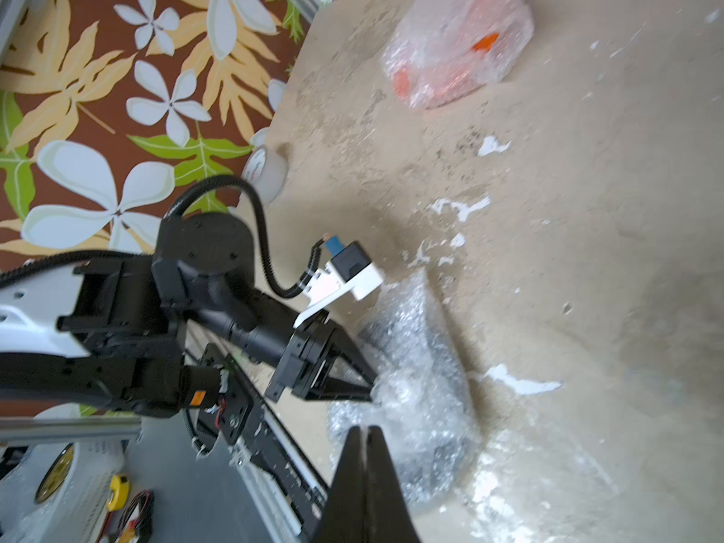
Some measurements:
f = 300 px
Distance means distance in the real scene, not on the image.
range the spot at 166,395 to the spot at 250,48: 69cm
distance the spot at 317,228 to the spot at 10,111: 53cm
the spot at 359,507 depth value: 7cm
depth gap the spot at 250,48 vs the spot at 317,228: 22cm
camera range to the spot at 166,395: 42cm
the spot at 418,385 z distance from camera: 27cm
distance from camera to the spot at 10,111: 49cm
